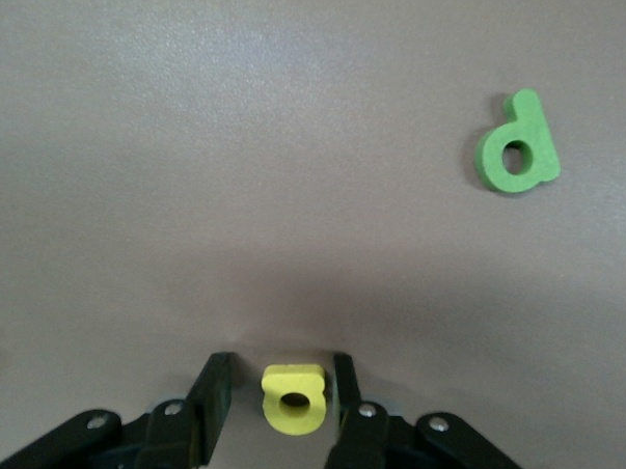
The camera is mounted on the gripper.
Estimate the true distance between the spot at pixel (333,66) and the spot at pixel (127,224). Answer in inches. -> ~3.9 inches
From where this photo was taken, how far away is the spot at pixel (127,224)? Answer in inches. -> ~6.1 inches
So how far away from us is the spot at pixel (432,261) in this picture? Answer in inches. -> ~5.9 inches
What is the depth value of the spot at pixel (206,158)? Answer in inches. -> ~5.9 inches
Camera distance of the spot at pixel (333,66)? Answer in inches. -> ~5.7 inches
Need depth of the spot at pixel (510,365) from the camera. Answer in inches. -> ~6.0 inches
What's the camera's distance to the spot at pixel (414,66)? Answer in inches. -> ~5.6 inches
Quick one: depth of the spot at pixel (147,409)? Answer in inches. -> ~6.4 inches
